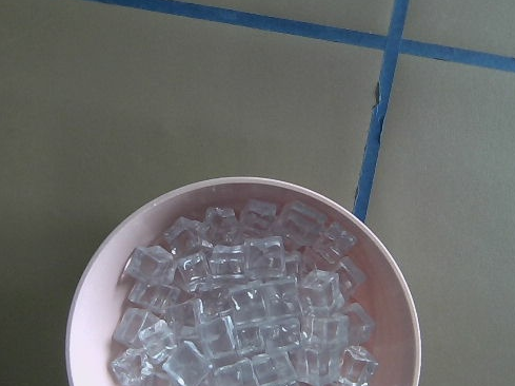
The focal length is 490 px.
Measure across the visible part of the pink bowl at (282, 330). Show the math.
Physical size: about 19.9 cm
Endpoints: (67, 330), (418, 330)
Size in the image = 418 - 67 = 351 px
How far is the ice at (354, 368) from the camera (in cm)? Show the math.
Physical size: about 2.1 cm
Endpoints: (342, 363), (372, 375)
Size in the image = sqrt((372 - 342)^2 + (375 - 363)^2) = 32 px
Depth = focal length * physical size / size in the image = 490 * 2.1 / 32 = 32.2 cm
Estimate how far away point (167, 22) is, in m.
0.360
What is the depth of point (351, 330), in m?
0.321
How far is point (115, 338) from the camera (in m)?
0.327
